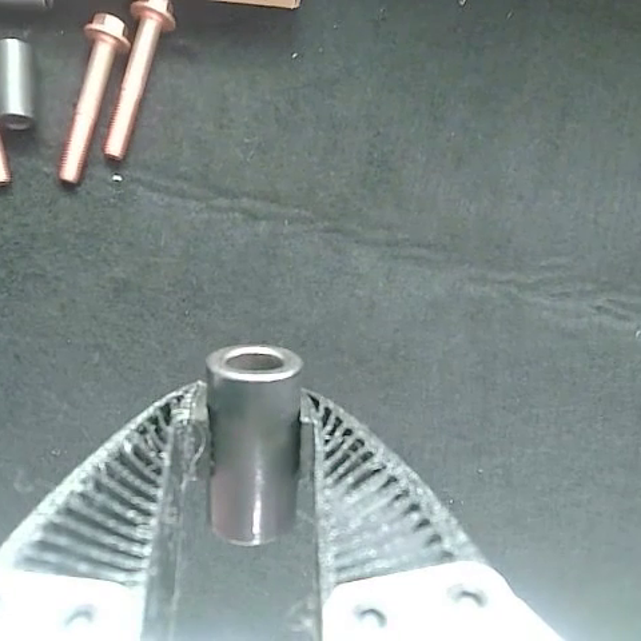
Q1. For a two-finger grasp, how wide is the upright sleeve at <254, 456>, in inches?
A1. Around 0.7 in across.

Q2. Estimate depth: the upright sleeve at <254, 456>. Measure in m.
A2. It's 0.122 m away.

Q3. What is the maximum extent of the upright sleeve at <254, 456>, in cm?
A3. My estimate is 4.2 cm.

